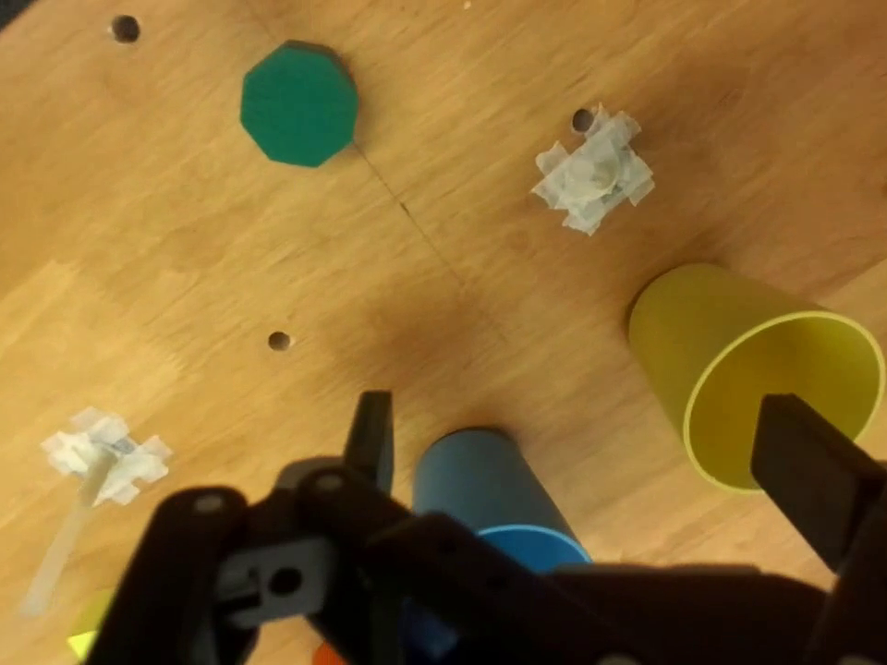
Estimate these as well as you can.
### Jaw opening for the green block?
around 3.8 centimetres

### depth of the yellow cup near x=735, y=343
around 23.3 centimetres

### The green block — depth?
around 22.3 centimetres

